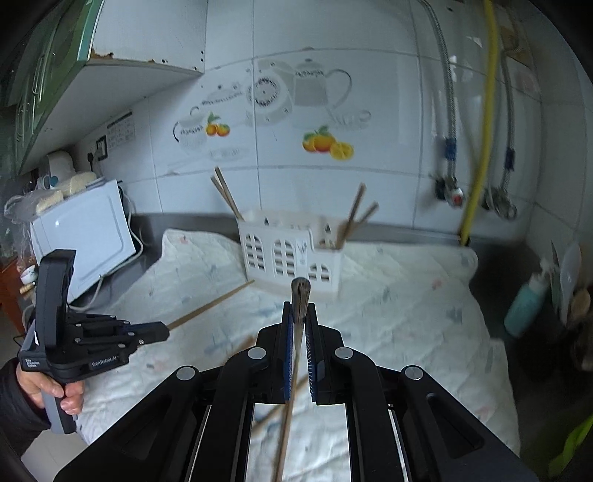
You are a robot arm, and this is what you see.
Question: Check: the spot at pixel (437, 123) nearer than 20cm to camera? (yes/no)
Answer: no

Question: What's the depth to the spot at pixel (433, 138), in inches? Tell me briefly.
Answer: Measured from the camera, the spot at pixel (433, 138) is 13.1in away.

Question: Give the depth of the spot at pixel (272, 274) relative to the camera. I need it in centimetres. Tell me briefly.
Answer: The z-distance from the camera to the spot at pixel (272, 274) is 42.4cm.

